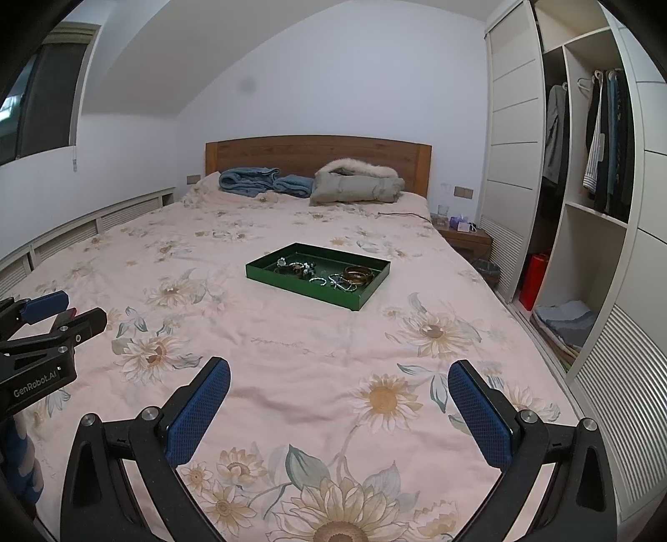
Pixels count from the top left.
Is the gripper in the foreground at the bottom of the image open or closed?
The gripper is open.
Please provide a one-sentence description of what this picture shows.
The picture shows a bedroom in which a green tray of metallic, jewellery-like items rests on a large bed, with an open wardrobe to the right and black gripper jaws in the foreground.
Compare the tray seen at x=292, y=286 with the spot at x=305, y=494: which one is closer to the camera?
spot at x=305, y=494
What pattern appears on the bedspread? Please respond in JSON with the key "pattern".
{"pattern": "floral"}
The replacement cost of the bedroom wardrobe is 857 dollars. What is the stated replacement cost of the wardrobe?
The stated replacement cost of the wardrobe is 857 dollars.
